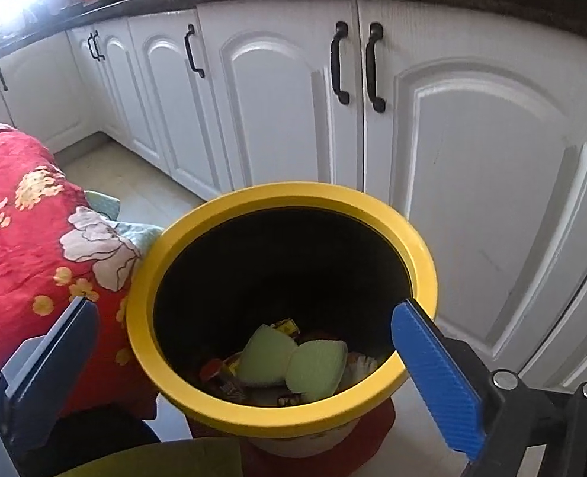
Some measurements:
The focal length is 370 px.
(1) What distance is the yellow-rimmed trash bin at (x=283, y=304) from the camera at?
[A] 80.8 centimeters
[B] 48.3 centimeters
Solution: B
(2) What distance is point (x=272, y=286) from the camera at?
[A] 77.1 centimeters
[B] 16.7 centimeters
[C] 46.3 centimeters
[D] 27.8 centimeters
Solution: C
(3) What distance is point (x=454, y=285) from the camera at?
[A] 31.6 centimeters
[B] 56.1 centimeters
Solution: B
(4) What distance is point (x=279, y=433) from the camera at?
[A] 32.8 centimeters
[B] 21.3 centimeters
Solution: B
